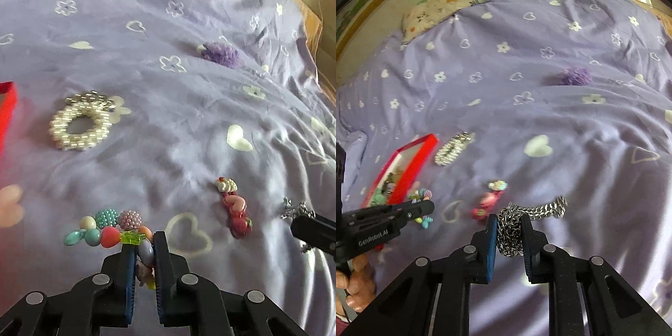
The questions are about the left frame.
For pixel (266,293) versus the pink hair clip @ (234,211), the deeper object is the pink hair clip @ (234,211).
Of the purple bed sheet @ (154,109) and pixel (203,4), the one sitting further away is pixel (203,4).
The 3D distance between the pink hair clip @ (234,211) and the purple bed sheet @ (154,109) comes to 5.3 inches.
